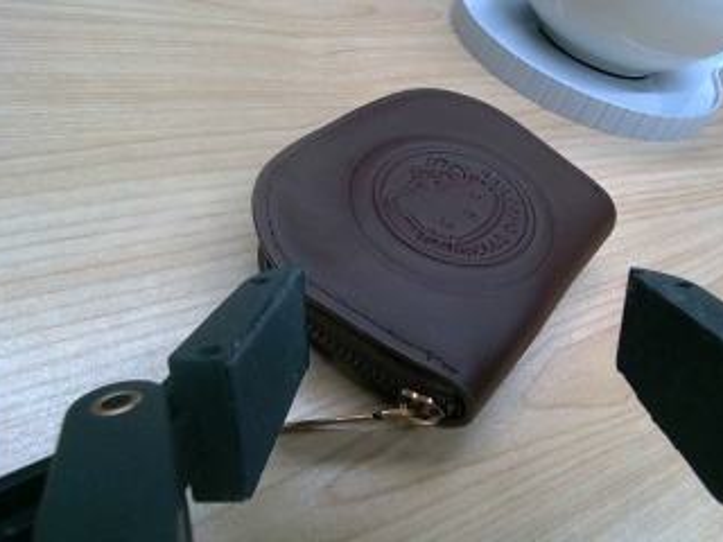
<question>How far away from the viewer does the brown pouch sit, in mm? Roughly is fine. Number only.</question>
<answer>138</answer>
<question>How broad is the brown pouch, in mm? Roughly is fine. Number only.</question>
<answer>86</answer>
